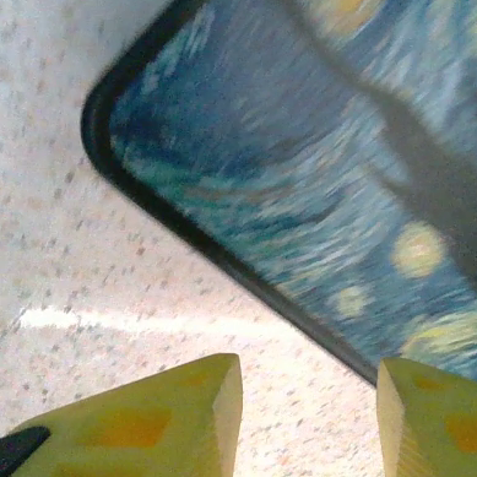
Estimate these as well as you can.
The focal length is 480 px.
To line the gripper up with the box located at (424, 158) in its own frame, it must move 1 inch up.
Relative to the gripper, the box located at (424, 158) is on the right.
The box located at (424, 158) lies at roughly 5 inches from the camera.
